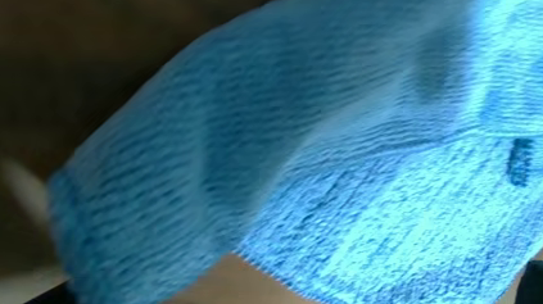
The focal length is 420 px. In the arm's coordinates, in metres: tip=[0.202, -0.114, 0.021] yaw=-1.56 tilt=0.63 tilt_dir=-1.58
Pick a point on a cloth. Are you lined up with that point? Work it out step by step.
Cloth: pixel (367, 143)
Where the gripper would land if lowered straight down: (252, 209)
Gap right in the image ≈ 0.033 m
Gap up in the image ≈ 0.016 m
Image right, in the arm's axes = (cos(yaw), sin(yaw)) = (cos(-1.56), sin(-1.56)) = (0.011, -1.000)
Image up, in the arm's axes = (-sin(yaw), cos(yaw)) = (1.000, 0.011)
Move = gap right × image right + gap up × image up = 0.033 × (0.011, -1.000) + 0.016 × (1.000, 0.011) = (0.016, -0.033) m
Target = tip + move = (0.202, -0.114) + (0.016, -0.033) = (0.218, -0.147) m
Length of the move = √(0.016² + (-0.033)²) = 0.037 m
Lined up (within 0.02 m)? 0.037 ≥ 0.02, so no
